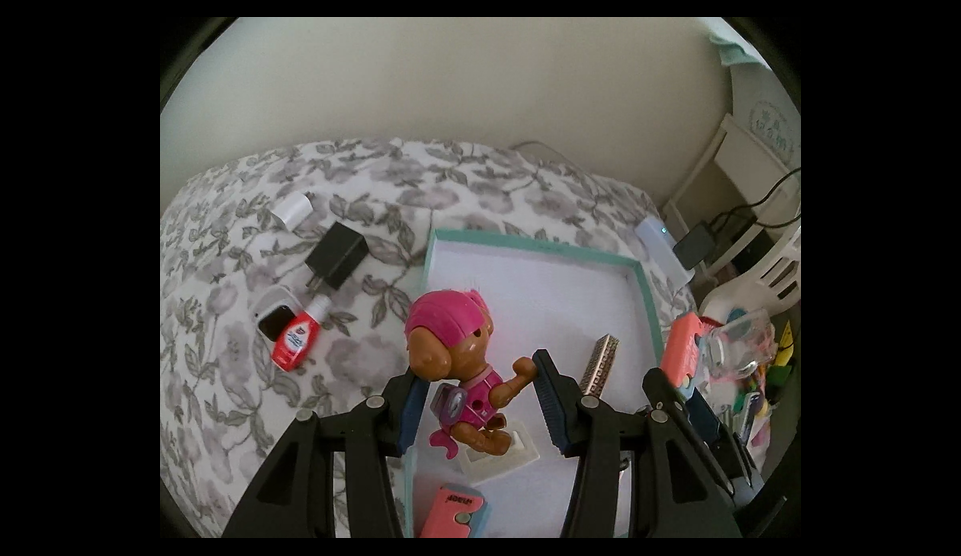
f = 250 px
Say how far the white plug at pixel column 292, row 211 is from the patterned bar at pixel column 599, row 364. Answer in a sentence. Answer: Going straight from the white plug at pixel column 292, row 211 to the patterned bar at pixel column 599, row 364 covers 34.3 cm.
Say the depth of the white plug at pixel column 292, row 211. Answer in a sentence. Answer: The picture puts the white plug at pixel column 292, row 211 at a depth of 20.7 cm.
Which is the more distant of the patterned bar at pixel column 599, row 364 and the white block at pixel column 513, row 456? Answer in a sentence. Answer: Of the patterned bar at pixel column 599, row 364 and the white block at pixel column 513, row 456, the more distant from the viewpoint is the patterned bar.
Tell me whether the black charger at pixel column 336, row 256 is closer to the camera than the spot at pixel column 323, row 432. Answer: no
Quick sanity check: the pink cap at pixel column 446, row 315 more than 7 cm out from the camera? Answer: yes
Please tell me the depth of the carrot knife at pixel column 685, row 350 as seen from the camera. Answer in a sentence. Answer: Seen from the camera, the carrot knife at pixel column 685, row 350 lies at a depth of 12.6 cm.
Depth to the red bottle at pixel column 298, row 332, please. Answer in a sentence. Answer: The red bottle at pixel column 298, row 332 has a depth from the camera of 15.7 cm.
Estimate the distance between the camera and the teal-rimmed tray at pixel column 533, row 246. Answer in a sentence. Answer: Measured from the camera, the teal-rimmed tray at pixel column 533, row 246 is 22.9 cm away.
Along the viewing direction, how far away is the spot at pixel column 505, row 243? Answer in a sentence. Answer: Along the camera's viewing axis, the spot at pixel column 505, row 243 is 22.6 cm out.
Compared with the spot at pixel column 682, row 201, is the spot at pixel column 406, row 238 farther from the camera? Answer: no
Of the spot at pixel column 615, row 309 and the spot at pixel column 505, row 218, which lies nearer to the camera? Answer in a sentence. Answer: In the comparison between the spot at pixel column 615, row 309 and the spot at pixel column 505, row 218, the closer to the camera is the spot at pixel column 615, row 309.
